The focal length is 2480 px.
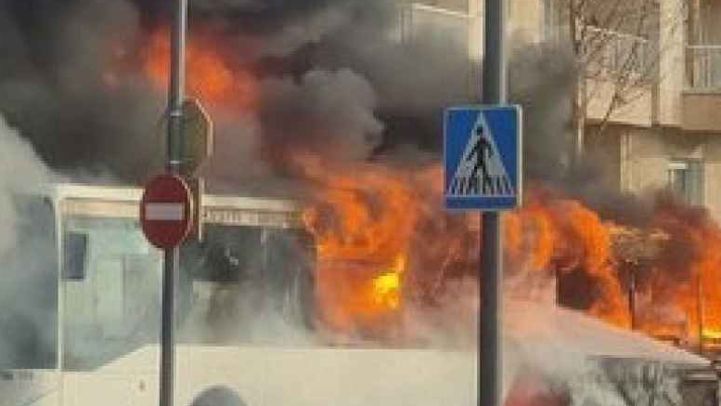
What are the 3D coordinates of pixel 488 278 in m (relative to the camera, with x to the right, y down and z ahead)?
(0.69, 0.40, 13.41)

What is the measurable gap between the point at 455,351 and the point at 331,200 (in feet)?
6.36

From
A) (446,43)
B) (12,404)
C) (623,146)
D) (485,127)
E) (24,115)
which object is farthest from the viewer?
(623,146)

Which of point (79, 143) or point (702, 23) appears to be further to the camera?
point (702, 23)

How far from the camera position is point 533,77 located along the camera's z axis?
100 ft

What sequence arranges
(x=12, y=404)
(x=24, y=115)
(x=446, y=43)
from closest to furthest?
(x=12, y=404) → (x=24, y=115) → (x=446, y=43)

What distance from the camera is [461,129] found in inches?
538

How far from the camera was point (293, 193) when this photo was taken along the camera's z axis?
23.3 metres

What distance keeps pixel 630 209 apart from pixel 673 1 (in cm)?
887

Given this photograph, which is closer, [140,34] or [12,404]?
[12,404]

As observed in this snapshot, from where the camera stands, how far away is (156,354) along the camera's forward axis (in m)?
20.7

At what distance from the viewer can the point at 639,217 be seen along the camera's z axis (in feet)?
97.3

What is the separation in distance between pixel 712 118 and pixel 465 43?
27.0 feet

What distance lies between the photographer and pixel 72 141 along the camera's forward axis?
2422cm

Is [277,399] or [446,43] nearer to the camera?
[277,399]

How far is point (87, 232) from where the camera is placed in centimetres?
2037

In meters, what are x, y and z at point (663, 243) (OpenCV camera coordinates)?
(3.55, 0.48, 29.38)

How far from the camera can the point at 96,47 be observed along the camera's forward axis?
24885mm

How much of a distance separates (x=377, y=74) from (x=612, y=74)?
25.4 feet

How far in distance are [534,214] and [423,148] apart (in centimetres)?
154

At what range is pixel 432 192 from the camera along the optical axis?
25.4 meters

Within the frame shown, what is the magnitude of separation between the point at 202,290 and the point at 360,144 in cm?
478

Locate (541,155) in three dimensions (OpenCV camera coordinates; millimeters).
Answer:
(2151, -565, 29624)
